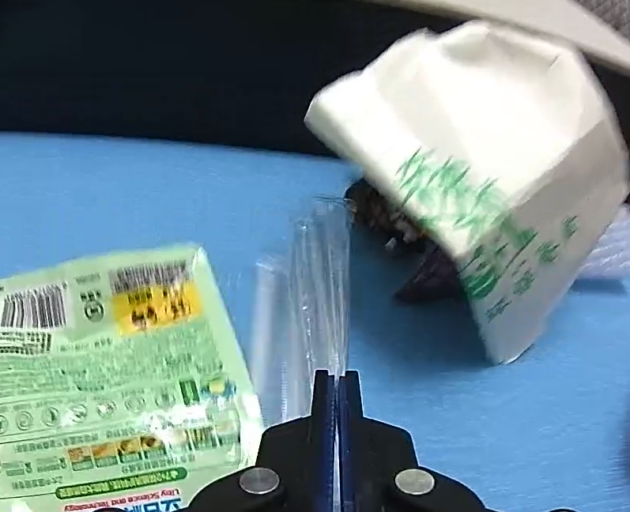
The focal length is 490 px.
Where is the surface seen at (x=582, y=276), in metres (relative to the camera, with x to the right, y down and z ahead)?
(0.132, 0.010, 0.216)

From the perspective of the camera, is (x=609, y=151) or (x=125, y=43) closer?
(x=609, y=151)

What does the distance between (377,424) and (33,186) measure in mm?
212

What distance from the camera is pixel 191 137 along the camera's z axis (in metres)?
0.254

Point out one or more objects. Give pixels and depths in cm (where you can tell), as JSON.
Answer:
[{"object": "white paper bag", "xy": [496, 191], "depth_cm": 13.6}, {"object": "clear plastic sleeve", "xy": [300, 302]}, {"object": "flat green wrapper", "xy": [101, 365], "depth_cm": 15.0}]

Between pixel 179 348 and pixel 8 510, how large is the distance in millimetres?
81

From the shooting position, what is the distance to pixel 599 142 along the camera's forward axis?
14.0 cm

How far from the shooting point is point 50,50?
21.6 centimetres

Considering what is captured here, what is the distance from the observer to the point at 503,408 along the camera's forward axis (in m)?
0.169

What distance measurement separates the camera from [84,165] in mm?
236

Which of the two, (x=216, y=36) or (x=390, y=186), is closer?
(x=390, y=186)

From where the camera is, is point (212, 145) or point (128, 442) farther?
point (212, 145)

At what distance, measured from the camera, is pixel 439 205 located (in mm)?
136

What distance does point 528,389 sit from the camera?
17.7cm

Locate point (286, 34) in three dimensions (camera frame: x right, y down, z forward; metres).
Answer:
(-0.014, -0.104, 0.212)

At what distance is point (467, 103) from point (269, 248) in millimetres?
105

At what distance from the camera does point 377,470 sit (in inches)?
3.36

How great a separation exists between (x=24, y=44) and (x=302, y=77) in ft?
0.510
